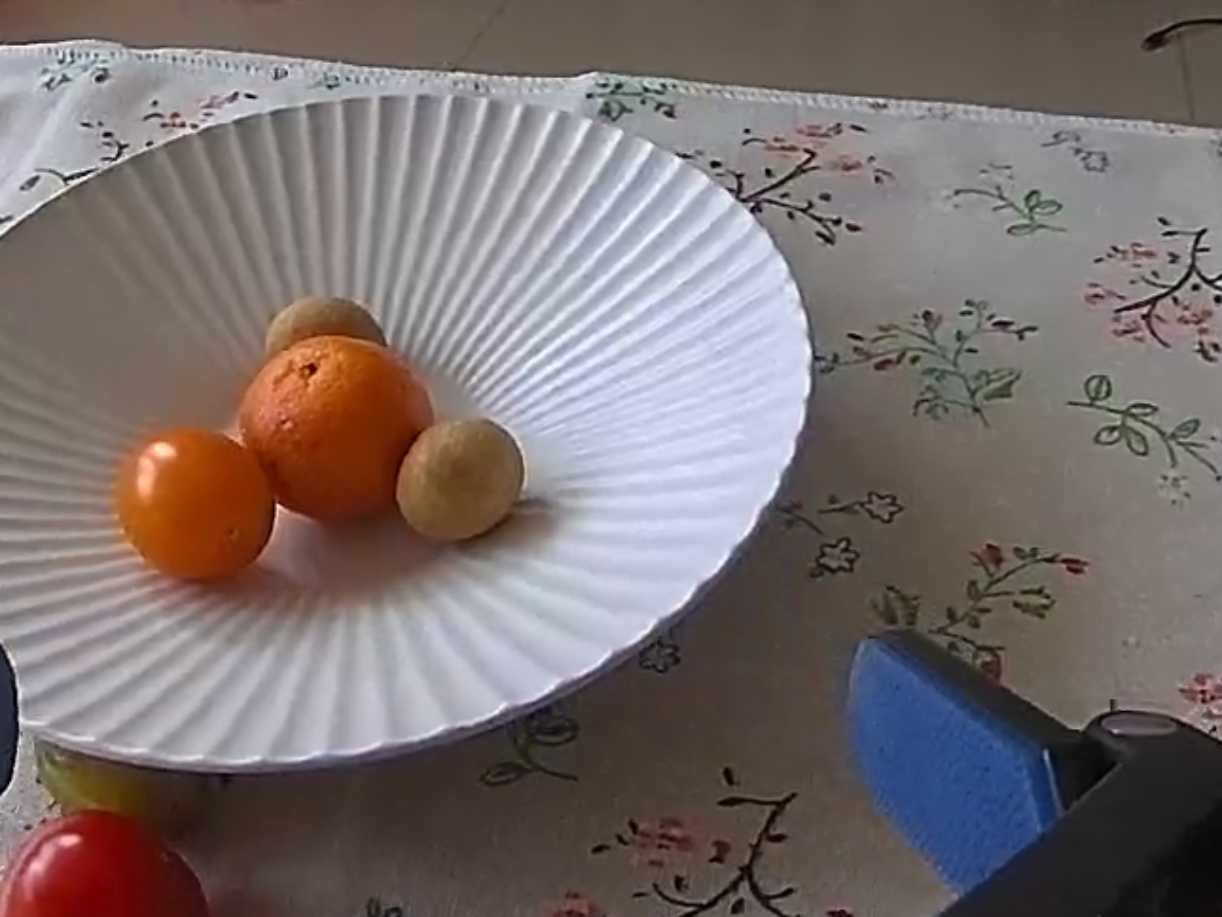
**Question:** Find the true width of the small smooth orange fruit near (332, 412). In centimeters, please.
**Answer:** About 3.7 cm.

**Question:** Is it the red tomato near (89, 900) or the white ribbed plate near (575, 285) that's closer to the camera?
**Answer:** The red tomato.

